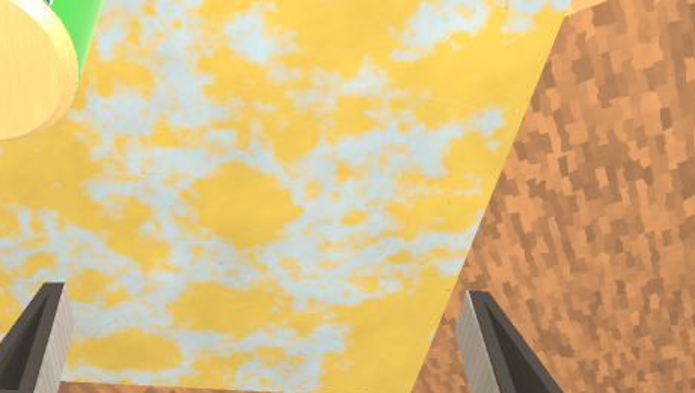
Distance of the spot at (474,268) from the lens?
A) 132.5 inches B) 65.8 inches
B) 65.8 inches
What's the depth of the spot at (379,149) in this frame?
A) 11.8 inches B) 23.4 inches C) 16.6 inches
C) 16.6 inches
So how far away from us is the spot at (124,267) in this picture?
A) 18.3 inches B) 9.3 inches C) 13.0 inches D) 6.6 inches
A) 18.3 inches
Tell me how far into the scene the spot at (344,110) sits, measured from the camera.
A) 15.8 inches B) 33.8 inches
A) 15.8 inches
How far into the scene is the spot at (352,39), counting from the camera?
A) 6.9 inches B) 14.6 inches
B) 14.6 inches
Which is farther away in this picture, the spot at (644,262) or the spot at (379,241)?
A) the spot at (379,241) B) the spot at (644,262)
B) the spot at (644,262)
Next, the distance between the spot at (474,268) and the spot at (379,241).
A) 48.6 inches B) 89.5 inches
A) 48.6 inches
